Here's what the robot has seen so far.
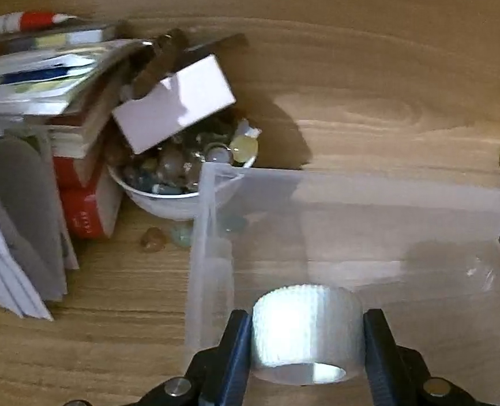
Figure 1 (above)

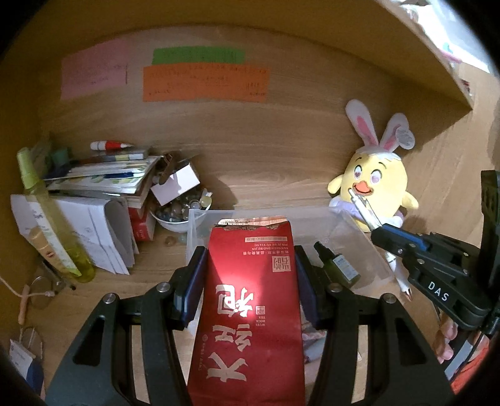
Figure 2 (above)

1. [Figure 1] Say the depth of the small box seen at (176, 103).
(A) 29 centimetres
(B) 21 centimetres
B
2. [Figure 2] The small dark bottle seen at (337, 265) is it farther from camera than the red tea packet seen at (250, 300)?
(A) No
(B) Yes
B
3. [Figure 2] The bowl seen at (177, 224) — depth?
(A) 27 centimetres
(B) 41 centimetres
A
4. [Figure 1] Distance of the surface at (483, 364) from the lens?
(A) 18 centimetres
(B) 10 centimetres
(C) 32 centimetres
A
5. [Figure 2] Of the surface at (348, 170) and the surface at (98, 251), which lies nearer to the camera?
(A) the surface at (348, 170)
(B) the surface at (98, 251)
B
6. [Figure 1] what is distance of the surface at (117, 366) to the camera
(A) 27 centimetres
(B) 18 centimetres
B
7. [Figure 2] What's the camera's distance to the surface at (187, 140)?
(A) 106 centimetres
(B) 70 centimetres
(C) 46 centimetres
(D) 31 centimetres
D
